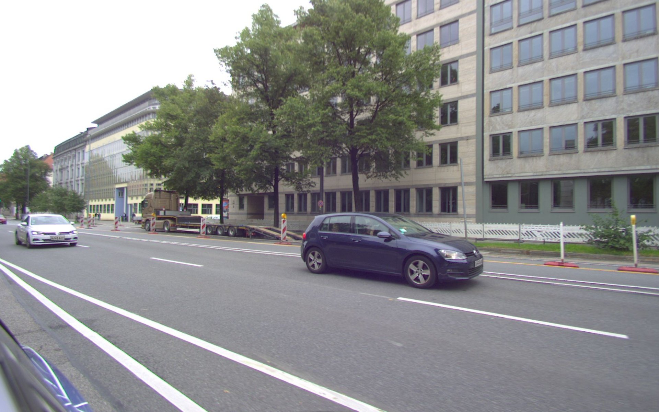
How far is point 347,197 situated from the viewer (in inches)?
1276

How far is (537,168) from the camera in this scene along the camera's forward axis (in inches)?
869

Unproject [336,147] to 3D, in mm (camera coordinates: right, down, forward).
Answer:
(816, -3681, 22426)

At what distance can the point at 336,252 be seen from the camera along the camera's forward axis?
25.5 feet

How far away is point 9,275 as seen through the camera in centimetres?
796

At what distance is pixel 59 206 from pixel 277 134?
6264 centimetres

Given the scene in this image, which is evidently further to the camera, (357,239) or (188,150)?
(188,150)

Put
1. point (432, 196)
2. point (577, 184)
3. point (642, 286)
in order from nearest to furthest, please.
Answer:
point (642, 286)
point (577, 184)
point (432, 196)

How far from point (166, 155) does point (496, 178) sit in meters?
31.2

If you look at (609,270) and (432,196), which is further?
(432,196)

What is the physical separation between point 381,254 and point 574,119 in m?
20.7

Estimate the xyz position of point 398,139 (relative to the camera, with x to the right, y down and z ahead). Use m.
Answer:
(4.79, -4.09, 22.22)

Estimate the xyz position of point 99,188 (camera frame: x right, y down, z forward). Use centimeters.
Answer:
(-5196, -371, 7899)

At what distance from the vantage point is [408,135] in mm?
23371

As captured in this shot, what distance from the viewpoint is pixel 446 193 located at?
31676 mm

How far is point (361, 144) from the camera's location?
20.3m

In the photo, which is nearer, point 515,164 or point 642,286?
point 642,286

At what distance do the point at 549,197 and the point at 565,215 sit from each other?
140 centimetres

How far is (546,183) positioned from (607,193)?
595cm

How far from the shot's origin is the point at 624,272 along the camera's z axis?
8.86 metres

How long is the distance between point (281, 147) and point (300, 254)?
1765 centimetres

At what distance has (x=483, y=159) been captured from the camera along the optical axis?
24.7 metres

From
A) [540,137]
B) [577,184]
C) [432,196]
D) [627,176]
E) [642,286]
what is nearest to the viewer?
[642,286]
